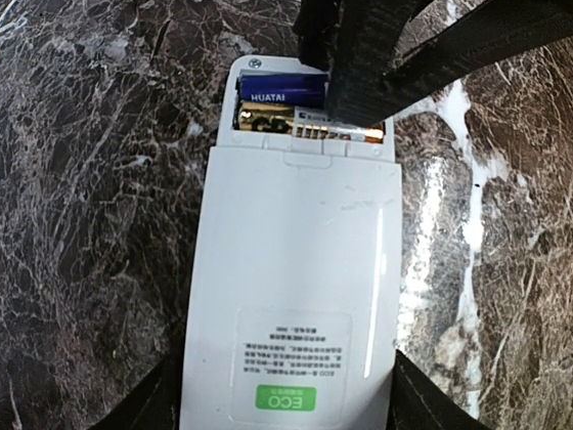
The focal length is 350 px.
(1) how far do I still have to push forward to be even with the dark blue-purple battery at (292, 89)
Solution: Roughly 4.2cm
